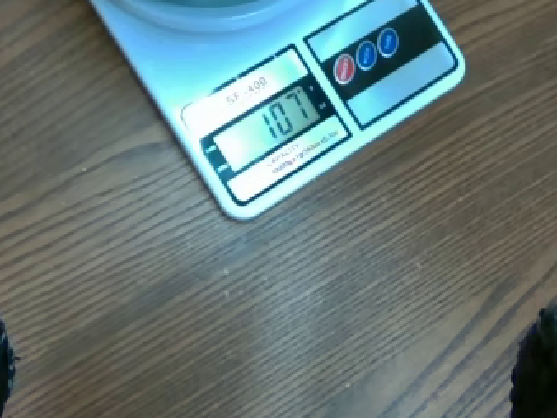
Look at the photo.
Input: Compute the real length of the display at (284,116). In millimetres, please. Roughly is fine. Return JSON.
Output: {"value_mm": 51}
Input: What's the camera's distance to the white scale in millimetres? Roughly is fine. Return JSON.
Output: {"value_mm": 268}
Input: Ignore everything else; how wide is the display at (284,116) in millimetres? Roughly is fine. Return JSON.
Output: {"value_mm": 20}
